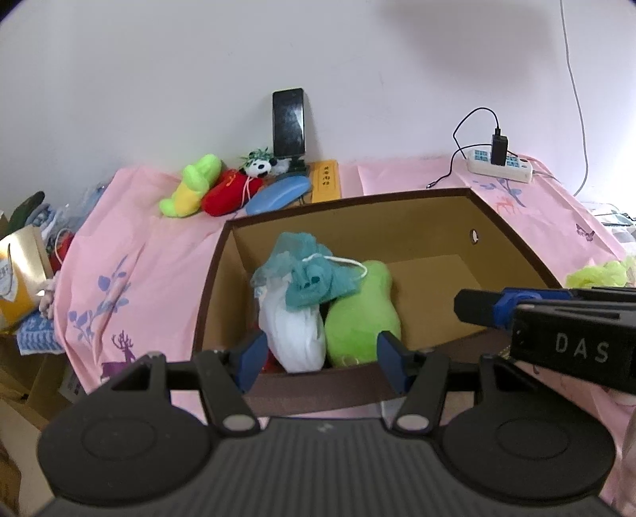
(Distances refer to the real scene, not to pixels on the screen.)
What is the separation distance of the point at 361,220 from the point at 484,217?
0.156m

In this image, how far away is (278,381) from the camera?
192 mm

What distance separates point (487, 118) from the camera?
614 mm

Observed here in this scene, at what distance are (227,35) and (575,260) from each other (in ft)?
2.695

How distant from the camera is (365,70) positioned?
558 mm

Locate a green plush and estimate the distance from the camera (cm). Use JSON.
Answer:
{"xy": [361, 313], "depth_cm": 25.7}

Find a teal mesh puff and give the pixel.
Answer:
(310, 278)

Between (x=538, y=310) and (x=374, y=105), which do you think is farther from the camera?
(x=374, y=105)

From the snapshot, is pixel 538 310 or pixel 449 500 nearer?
pixel 449 500

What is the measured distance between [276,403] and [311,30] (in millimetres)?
678

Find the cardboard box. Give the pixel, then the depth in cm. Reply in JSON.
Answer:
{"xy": [417, 222], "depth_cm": 37.4}

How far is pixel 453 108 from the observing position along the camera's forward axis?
1.992 ft

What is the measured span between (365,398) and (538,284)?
196mm

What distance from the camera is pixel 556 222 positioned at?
17.61 inches

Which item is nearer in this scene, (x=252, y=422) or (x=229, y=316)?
(x=252, y=422)

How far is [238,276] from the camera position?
35.0cm

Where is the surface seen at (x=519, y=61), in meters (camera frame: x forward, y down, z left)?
(0.496, -0.516, -0.486)

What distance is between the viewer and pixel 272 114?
1.944 feet

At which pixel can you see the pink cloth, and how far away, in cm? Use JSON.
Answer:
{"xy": [158, 238], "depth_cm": 53.3}

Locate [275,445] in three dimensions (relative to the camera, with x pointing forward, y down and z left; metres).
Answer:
(0.052, 0.037, 0.011)

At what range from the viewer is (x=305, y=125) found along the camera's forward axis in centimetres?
64.5
